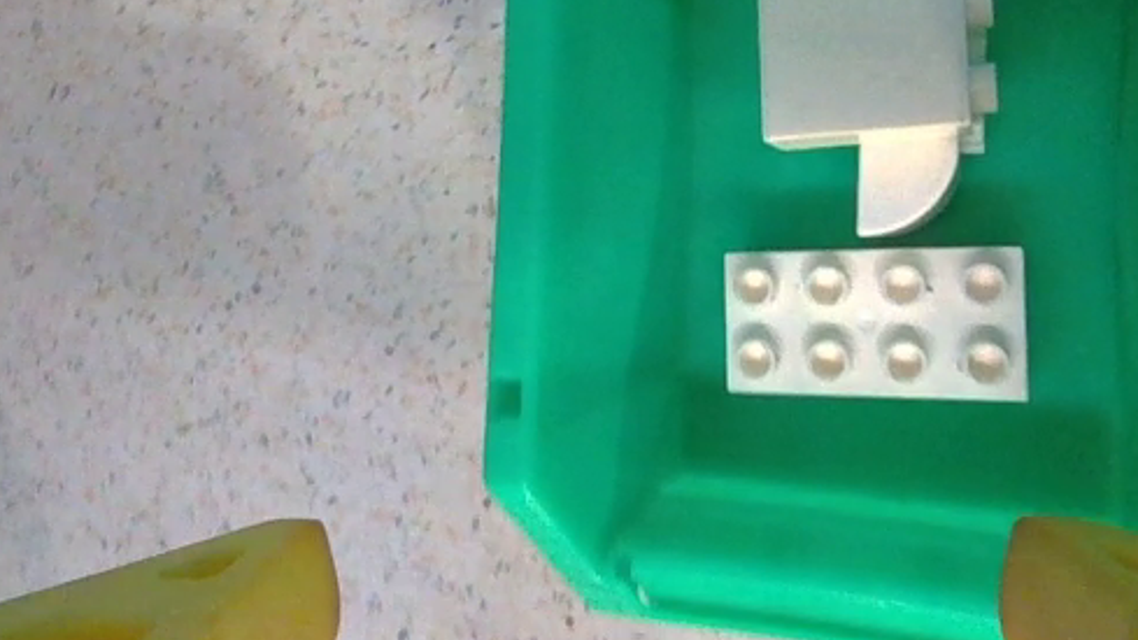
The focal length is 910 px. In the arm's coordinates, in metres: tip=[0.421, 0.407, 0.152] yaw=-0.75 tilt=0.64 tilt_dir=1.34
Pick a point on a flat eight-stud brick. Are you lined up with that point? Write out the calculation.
Flat eight-stud brick: pixel (876, 324)
Where the gripper would land if lowered straight down: (857, 418)
Offset right in the image ≈ 0.008 m
Offset up in the image ≈ 0.022 m
Image right, in the arm's axes = (cos(yaw), sin(yaw)) = (cos(-0.75), sin(-0.75)) = (0.732, -0.682)
Image up, in the arm's axes = (-sin(yaw), cos(yaw)) = (0.682, 0.732)
Move = offset right × image right + offset up × image up = 0.008 × (0.732, -0.682) + 0.022 × (0.682, 0.732) = (0.021, 0.011) m
Goal = tip + move = (0.421, 0.407) + (0.021, 0.011) = (0.442, 0.418) m
Distance to move = √(0.021² + 0.011²) = 0.024 m
Lined up (within 0.02 m)? 0.024 ≥ 0.02, so no
